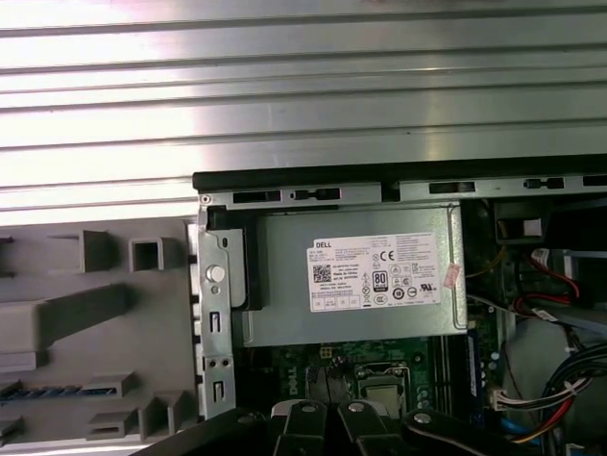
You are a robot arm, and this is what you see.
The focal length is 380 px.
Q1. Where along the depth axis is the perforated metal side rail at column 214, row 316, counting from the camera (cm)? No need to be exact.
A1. 21 centimetres

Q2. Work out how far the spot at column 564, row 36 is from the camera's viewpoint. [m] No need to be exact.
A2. 0.40 metres

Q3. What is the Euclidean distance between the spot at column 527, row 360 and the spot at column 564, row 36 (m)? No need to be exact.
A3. 0.34 metres

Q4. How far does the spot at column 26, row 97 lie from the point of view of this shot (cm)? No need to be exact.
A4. 38 centimetres

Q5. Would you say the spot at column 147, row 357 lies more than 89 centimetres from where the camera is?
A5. nope

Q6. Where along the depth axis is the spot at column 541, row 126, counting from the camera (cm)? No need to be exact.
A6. 39 centimetres

